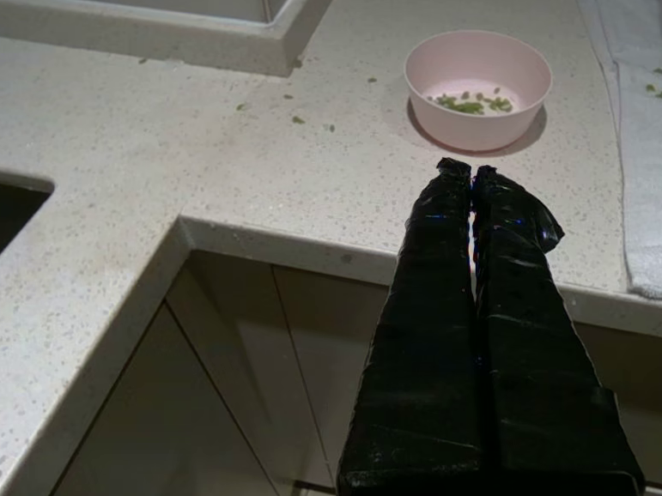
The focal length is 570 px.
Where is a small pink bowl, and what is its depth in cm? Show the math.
Location: (466, 60)
Edges: (410, 90), (549, 90)
Size in the image = 549 - 410 = 139 px
Actual size: about 11.5 cm
Depth = focal length * actual size / size in the image = 570 * 11.5 / 139 = 47.2 cm
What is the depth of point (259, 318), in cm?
53.4
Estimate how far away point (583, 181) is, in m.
0.437
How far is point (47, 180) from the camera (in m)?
0.421
